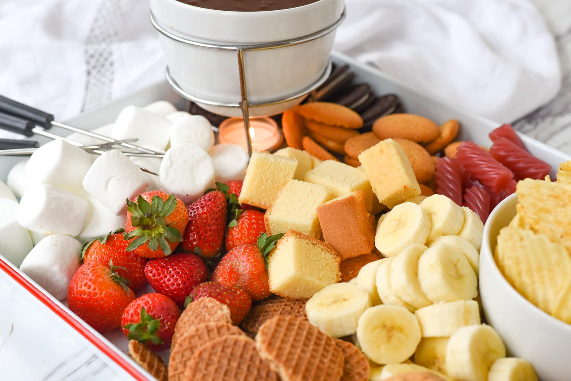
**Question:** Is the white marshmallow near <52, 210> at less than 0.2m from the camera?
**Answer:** no

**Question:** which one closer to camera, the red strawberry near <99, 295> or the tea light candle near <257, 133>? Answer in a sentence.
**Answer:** Checking the red strawberry near <99, 295> against the tea light candle near <257, 133>, the one with less depth is the red strawberry.

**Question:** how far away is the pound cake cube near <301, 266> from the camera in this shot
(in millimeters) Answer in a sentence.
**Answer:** The z-distance from the camera to the pound cake cube near <301, 266> is 391mm.

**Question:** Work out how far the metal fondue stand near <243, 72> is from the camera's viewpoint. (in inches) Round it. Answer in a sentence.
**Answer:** The estimated depth of the metal fondue stand near <243, 72> from the camera is 17in.

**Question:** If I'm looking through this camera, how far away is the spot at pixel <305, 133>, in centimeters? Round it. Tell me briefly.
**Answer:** The spot at pixel <305, 133> sits 54cm from the camera.

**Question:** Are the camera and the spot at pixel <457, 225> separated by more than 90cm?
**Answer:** no

